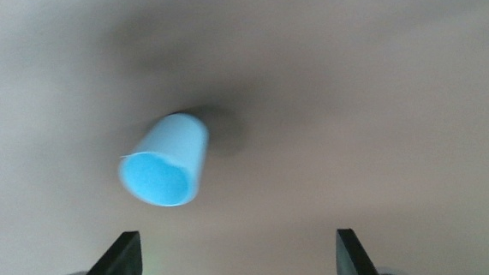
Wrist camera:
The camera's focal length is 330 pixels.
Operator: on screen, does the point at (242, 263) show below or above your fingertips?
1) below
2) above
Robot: 1
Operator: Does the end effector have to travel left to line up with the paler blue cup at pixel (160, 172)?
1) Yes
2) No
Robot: 1
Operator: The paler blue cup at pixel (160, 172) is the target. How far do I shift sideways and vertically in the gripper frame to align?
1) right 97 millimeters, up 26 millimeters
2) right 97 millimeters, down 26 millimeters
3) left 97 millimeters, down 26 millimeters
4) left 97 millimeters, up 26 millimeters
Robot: 3
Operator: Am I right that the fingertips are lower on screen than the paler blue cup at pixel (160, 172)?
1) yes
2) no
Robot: 1
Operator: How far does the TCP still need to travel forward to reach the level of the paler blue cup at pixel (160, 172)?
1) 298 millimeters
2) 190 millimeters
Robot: 2
